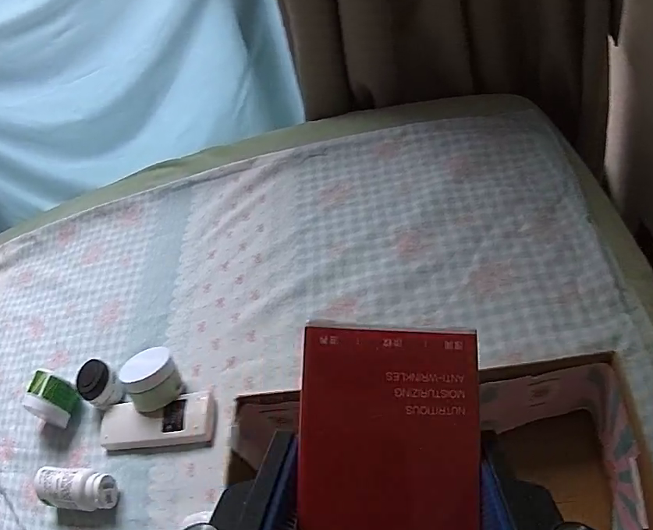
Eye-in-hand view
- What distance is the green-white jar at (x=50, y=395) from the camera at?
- 0.513 m.
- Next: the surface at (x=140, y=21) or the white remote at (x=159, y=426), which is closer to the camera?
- The white remote at (x=159, y=426).
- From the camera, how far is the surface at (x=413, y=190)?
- 0.633 m.
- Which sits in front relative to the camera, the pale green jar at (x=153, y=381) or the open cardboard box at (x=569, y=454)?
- The open cardboard box.
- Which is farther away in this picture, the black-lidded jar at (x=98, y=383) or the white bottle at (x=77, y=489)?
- The black-lidded jar.
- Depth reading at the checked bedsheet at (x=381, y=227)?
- 0.605 m.
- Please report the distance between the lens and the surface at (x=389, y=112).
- 0.789 m.
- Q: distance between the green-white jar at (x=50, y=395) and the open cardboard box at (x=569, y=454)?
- 0.583 m.
